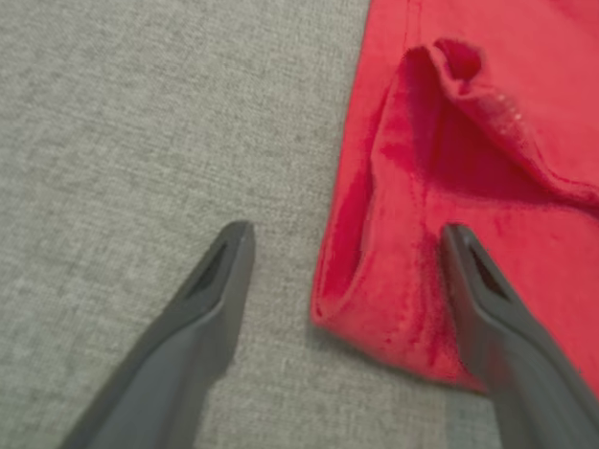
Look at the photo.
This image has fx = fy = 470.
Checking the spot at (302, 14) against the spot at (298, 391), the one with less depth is the spot at (298, 391).
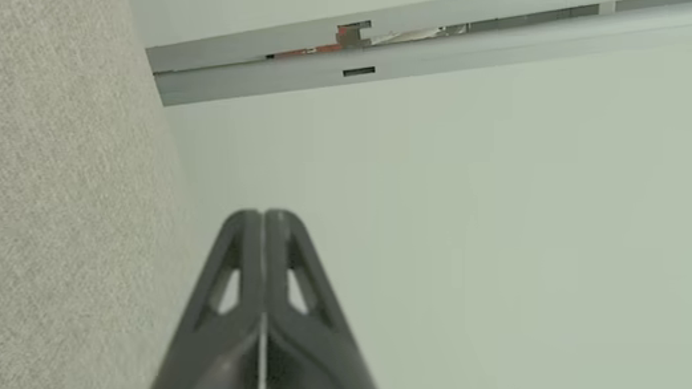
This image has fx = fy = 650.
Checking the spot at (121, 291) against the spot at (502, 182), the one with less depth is the spot at (121, 291).
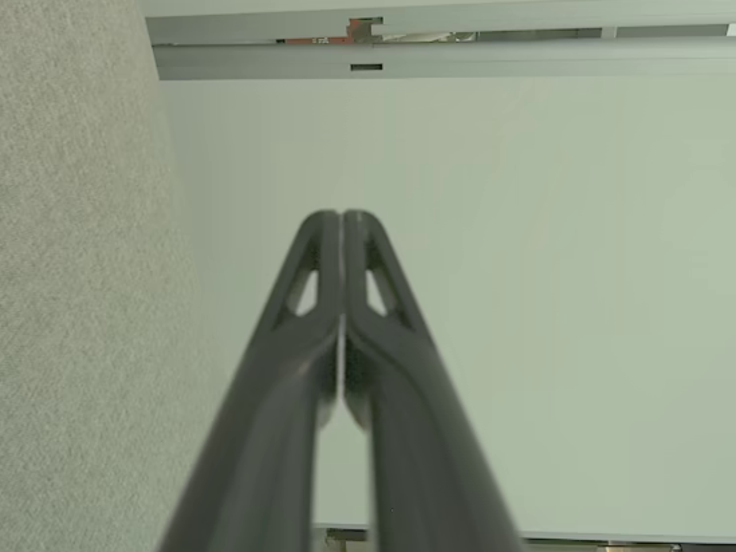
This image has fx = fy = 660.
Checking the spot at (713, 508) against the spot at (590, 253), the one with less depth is the spot at (590, 253).
